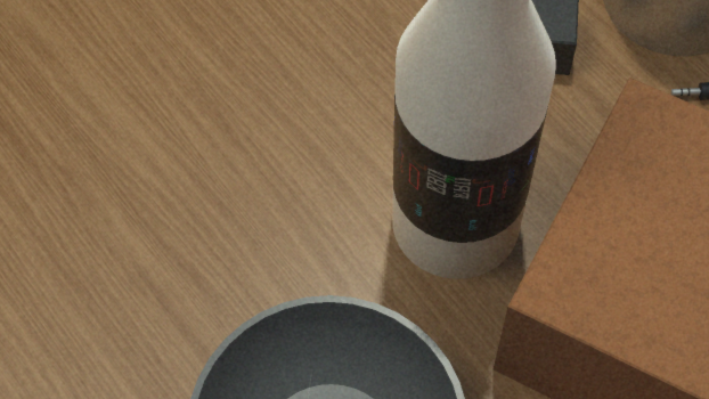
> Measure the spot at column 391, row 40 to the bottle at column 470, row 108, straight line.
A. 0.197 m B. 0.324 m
A
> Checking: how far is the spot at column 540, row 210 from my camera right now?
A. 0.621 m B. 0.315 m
A
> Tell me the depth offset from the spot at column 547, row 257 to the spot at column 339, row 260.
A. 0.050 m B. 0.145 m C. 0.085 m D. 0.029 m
C
